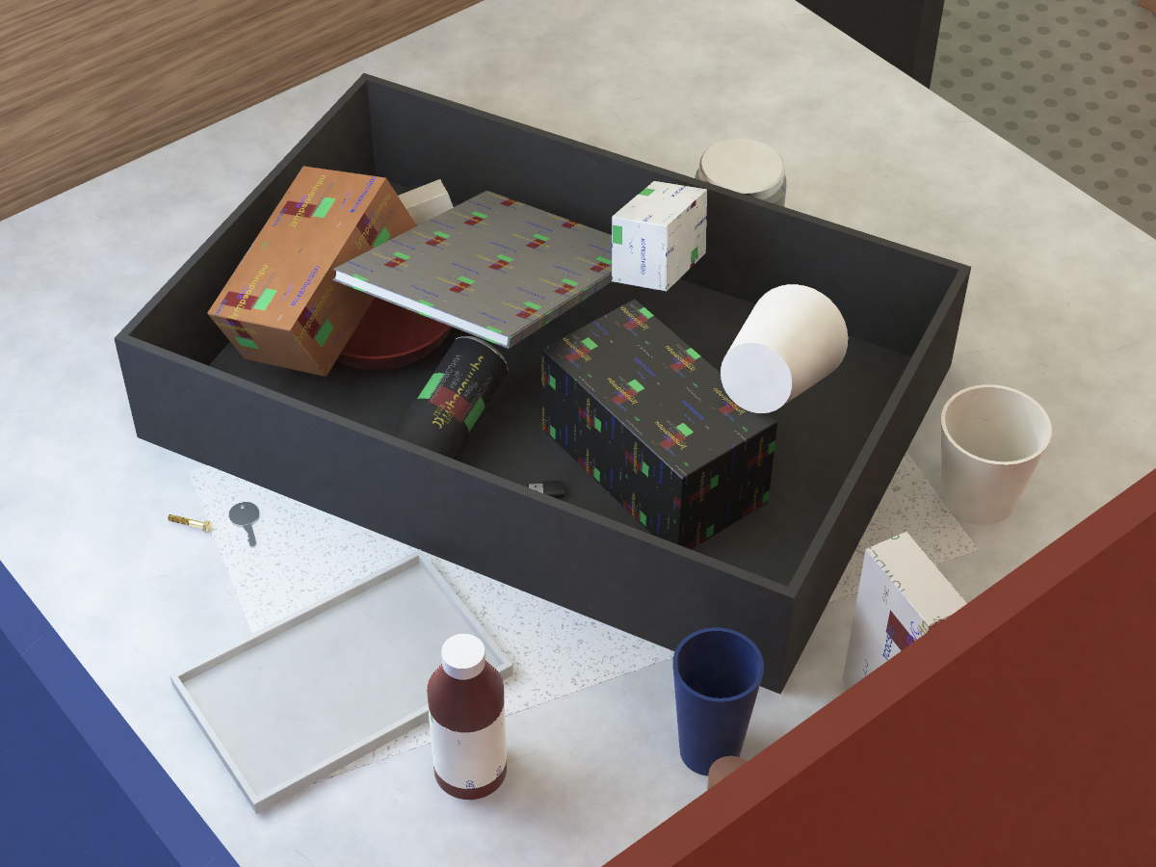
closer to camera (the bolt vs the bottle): the bottle
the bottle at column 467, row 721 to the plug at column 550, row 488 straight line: 0.3 metres
